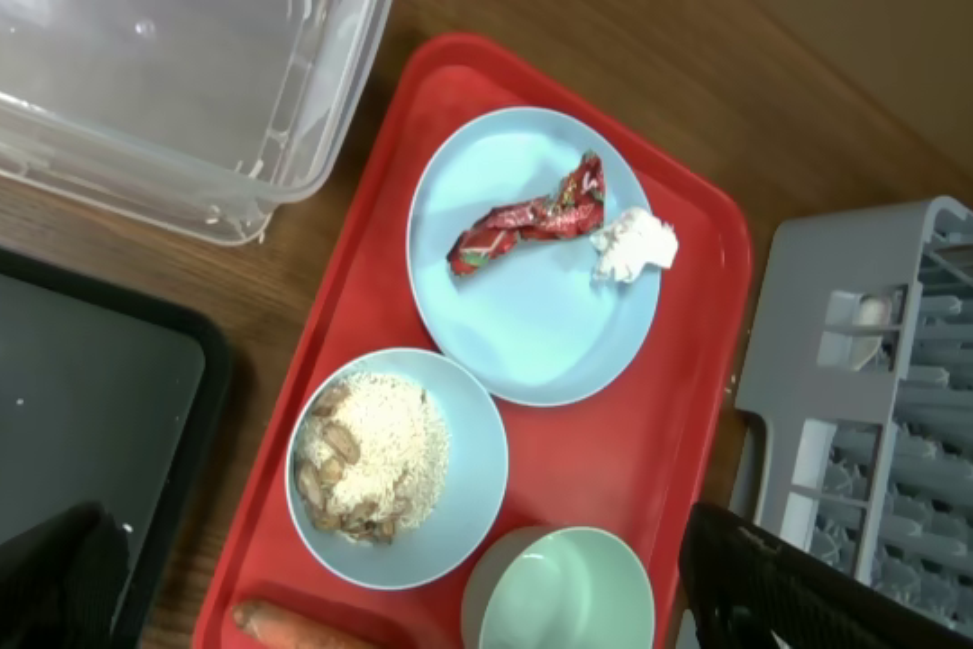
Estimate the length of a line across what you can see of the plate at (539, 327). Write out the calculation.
Real size: about 18.3 cm
Edge pixels: (507, 111), (556, 404)
Size in the image = sqrt((556 - 507)^2 + (404 - 111)^2) = 297 px
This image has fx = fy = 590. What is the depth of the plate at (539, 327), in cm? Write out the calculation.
Depth = focal length * real size / size in the image = 590 * 18.3 / 297 = 36.4 cm
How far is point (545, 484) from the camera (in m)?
0.377
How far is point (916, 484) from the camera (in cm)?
48.1
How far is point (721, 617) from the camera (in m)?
0.084
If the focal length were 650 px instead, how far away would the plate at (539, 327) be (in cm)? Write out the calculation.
Depth = focal length * real size / size in the image = 650 * 18.3 / 297 = 40.1 cm
